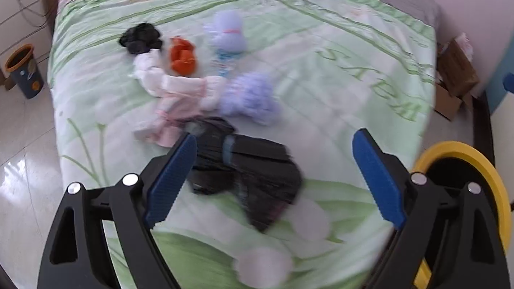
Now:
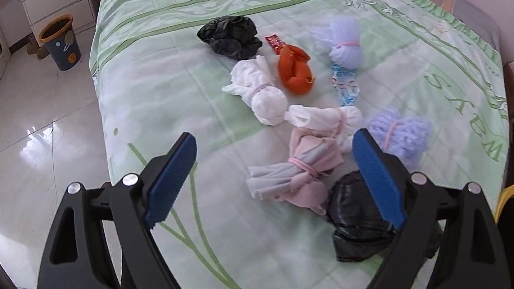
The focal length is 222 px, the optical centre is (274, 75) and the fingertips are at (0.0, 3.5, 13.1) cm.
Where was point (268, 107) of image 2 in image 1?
[148, 80]
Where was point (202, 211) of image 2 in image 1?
[105, 155]
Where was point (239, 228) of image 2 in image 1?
[126, 165]
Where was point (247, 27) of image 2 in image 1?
[147, 30]
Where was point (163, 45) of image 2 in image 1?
[96, 53]
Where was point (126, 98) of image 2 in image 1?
[69, 91]
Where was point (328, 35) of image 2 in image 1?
[213, 27]
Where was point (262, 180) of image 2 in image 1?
[139, 128]
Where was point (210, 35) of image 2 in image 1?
[125, 41]
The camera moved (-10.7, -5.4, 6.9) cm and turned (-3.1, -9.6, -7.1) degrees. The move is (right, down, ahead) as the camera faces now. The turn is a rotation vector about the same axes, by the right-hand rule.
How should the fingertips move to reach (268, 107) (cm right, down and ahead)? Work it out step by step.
Same point in image 1: (148, 80)
Lens distortion: too large to triangulate
Depth ≈ 20.8 cm
Right of the camera = (x - centre x) × depth / focal length = (268 - 274) × 20.8 / 222 = -0.6 cm
Down from the camera = (y - centre y) × depth / focal length = (107 - 75) × 20.8 / 222 = 3.0 cm
From the fingertips = (right, down, depth) - fingertips = (-0.6, 3.0, 20.8) - (0.0, 3.5, 13.1) = (-0.6, -0.5, 7.7) cm
Is that point where the fingertips would close? no
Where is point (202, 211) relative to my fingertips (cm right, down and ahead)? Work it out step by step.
Same point in image 1: (105, 155)
Lens distortion: too large to triangulate
Depth ≈ 14.8 cm
Right of the camera ≈ -5.8 cm
Down from the camera ≈ 11.1 cm
From the fingertips = (right, down, depth) - fingertips = (-5.8, 11.1, 14.8) - (0.0, 3.5, 13.1) = (-5.8, 7.6, 1.7) cm
Is that point where the fingertips would close? no
